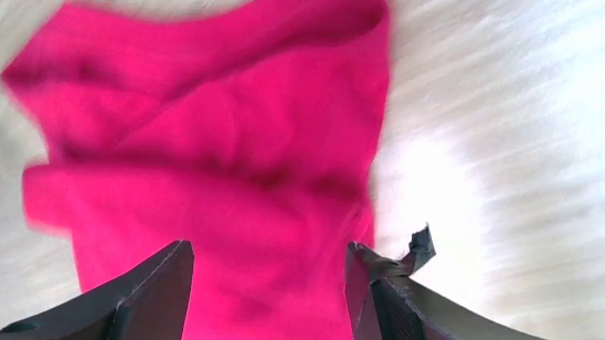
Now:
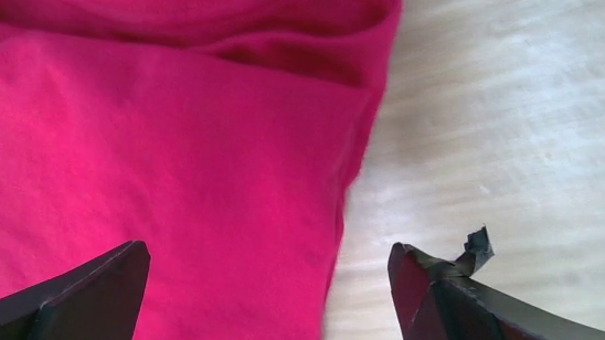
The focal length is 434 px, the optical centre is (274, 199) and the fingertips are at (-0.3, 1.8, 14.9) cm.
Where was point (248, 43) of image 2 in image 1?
[276, 61]
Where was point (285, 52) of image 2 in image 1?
[304, 63]
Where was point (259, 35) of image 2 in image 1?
[283, 54]
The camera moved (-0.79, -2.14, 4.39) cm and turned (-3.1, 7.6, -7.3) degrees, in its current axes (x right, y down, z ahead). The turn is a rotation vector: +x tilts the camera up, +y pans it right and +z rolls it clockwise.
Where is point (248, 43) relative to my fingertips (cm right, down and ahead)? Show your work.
Same point in image 1: (276, 61)
Lens distortion: small
With the camera's turn undone = (276, 61) rotated by (3.1, -7.6, 7.3) degrees = (237, 32)
Disparity in x = 237 - 248 = -11 px
Pixels from centre = 237 - 274 = -37 px
Depth = (focal length * move right - pixels from centre * move ahead) / disparity = (434 * (-0.79) - (-37) * 4.39) / (-11) = (-342.86 - (-162.43)) / (-11) = -180.43 / (-11) = 16.4 cm
Right of the camera = (x - centre x) * depth / focal length = (248 - 274) * 16.4 / 434 = -1.0 cm
Down from the camera = (y - centre y) * depth / focal length = (43 - 199) * 16.4 / 434 = -5.9 cm
From the fingertips = (right, down, depth) - fingertips = (-1.0, -5.9, 16.4) - (-0.3, 1.8, 14.9) = (-0.7, -7.7, 1.5) cm
If I closed now, would that point be between the fingertips? no
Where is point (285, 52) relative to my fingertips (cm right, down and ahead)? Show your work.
Same point in image 1: (304, 63)
Lens distortion: small
With the camera's turn undone = (304, 63) rotated by (3.1, -7.6, 7.3) degrees = (265, 39)
Disparity in x = 265 - 285 = -20 px
Pixels from centre = 265 - 274 = -9 px
Depth = (focal length * move right - pixels from centre * move ahead) / disparity = (434 * (-0.79) - (-9) * 4.39) / (-20) = (-342.86 - (-39.51)) / (-20) = -303.35 / (-20) = 15.2 cm
Right of the camera = (x - centre x) * depth / focal length = (285 - 274) * 15.2 / 434 = 0.4 cm
Down from the camera = (y - centre y) * depth / focal length = (52 - 199) * 15.2 / 434 = -5.1 cm
From the fingertips = (right, down, depth) - fingertips = (0.4, -5.1, 15.2) - (-0.3, 1.8, 14.9) = (0.7, -6.9, 0.3) cm
If I closed now, would that point be between the fingertips? no
